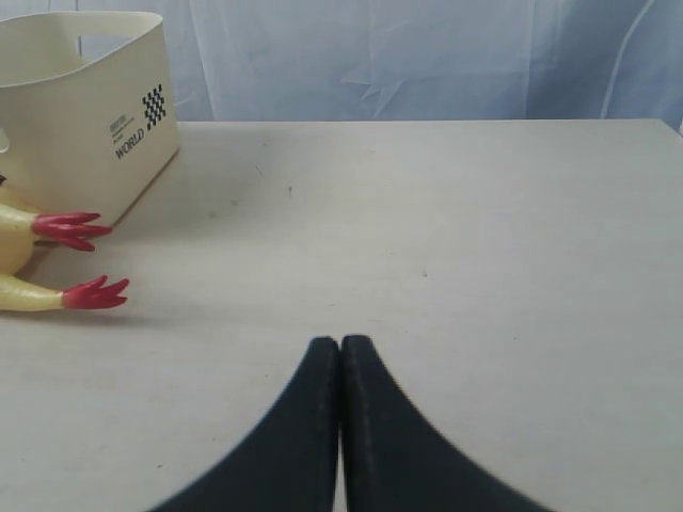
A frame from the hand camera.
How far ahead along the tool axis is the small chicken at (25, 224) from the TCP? Roughly 23.3 cm ahead of the tips.
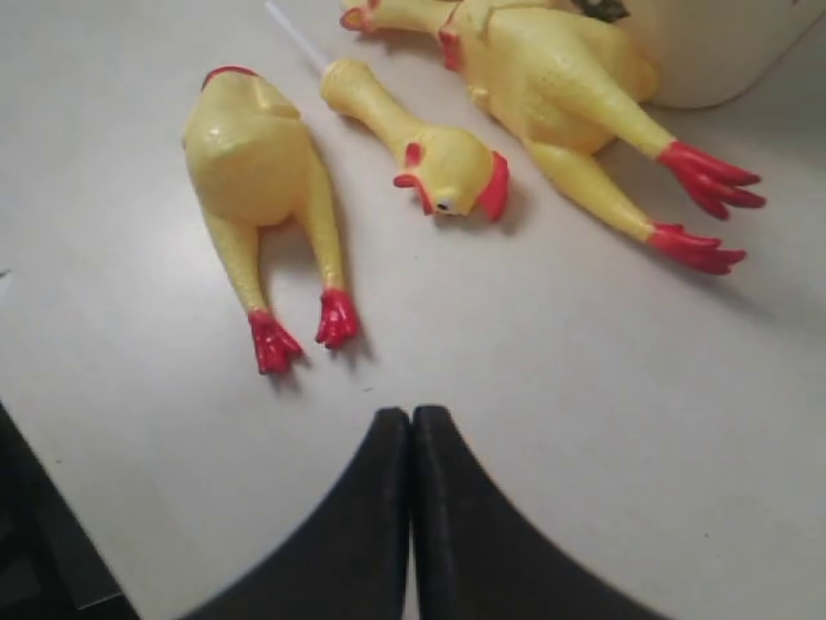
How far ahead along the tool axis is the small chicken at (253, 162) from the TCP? Roughly 27.6 cm ahead of the tips.
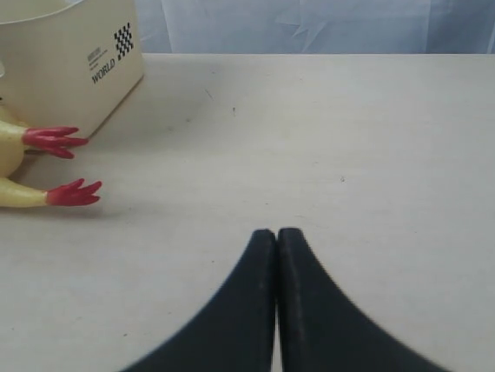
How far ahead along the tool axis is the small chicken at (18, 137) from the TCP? Roughly 22.9 cm ahead of the tips.
